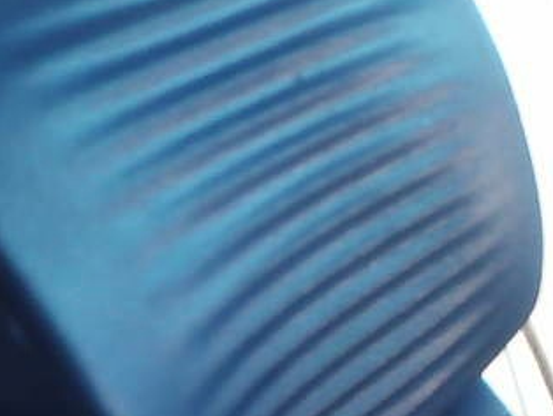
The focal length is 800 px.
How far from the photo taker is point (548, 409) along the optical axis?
508 mm

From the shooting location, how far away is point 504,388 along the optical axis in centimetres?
44.0

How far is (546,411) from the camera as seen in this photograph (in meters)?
0.51

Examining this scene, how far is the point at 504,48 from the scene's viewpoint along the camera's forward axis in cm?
49.7
